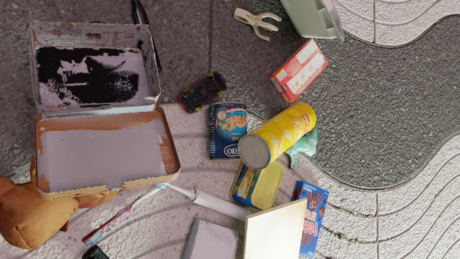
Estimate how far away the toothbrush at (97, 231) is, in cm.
58.3
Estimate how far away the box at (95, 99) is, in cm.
48.3
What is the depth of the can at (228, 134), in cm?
64.6
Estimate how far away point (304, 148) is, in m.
0.741
